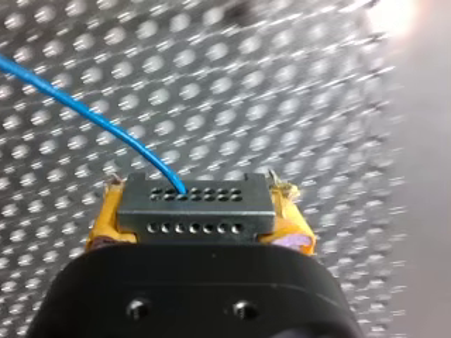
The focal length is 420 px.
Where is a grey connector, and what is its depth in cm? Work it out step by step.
Position in the image: (193, 202)
Endpoints: (117, 208), (274, 208)
Apparent span = 274 - 117 = 157 px
True span ~ 4.3 cm
Depth = focal length * true span / apparent span = 420 * 4.3 / 157 = 11.5 cm
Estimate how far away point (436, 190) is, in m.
0.273
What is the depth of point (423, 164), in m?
0.268
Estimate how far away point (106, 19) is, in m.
0.257
